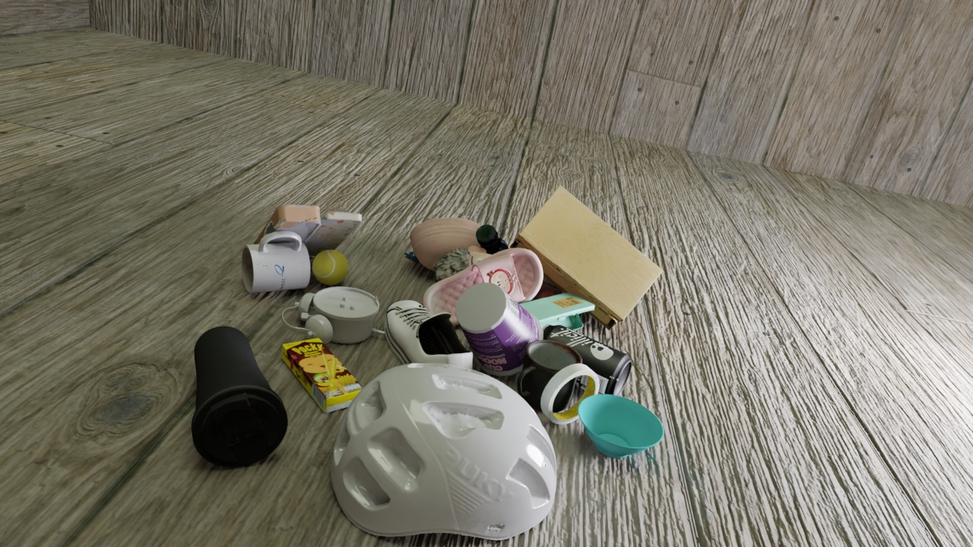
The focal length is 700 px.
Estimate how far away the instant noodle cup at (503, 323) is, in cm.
108.0
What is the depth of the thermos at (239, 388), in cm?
88.6
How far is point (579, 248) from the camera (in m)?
1.252
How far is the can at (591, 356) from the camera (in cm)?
111.3
